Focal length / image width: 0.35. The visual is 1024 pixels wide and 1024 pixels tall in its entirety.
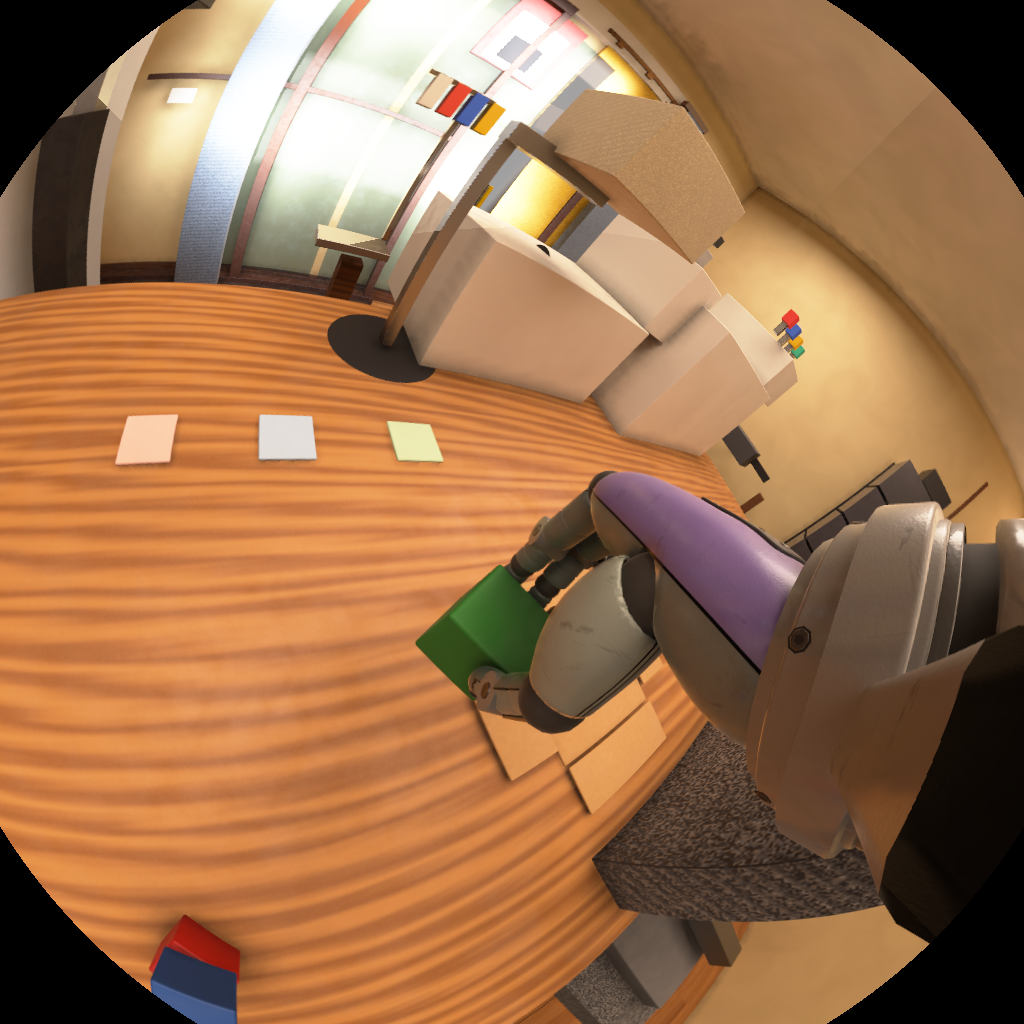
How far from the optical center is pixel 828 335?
5.636ft

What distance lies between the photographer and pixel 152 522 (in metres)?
0.19

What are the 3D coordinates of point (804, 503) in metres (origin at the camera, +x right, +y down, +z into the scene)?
(2.130, -0.062, 2.038)

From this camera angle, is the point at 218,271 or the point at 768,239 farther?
the point at 768,239

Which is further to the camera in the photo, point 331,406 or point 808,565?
point 331,406

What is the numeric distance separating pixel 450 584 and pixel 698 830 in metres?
0.34

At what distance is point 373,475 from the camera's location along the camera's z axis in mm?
351

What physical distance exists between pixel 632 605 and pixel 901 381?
10.205 ft

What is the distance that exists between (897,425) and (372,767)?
3.12 meters

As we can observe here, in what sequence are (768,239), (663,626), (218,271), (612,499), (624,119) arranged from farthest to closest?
(768,239) → (218,271) → (624,119) → (612,499) → (663,626)

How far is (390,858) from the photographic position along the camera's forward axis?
0.538 ft

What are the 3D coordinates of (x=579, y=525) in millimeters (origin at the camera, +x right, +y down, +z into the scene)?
(27, 5, 142)

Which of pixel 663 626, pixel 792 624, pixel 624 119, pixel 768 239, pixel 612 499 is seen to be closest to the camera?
pixel 792 624

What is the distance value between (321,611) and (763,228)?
373.6 cm

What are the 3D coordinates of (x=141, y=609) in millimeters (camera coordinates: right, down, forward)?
(-267, 70, 155)

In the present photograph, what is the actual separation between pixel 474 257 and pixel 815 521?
2.76 meters

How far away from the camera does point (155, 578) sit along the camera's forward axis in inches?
6.82

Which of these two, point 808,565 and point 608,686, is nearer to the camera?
point 808,565

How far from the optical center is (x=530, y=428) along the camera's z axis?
580 mm

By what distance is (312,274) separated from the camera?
1.60 meters

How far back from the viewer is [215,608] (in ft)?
0.65

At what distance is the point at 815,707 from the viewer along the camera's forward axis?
1.14 inches

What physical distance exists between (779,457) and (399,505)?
2805 mm
